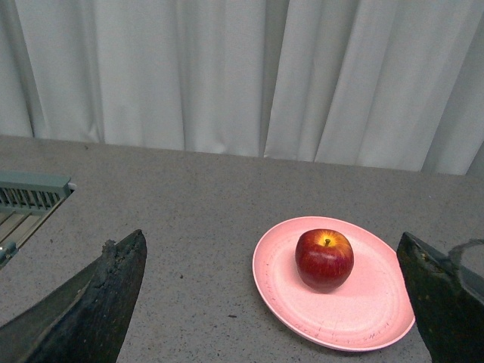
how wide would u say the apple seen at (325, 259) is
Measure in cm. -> 7.3 centimeters
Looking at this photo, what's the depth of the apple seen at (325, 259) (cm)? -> 38.3 centimeters
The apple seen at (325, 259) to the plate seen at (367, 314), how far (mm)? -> 96 millimeters
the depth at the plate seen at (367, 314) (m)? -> 0.394 meters
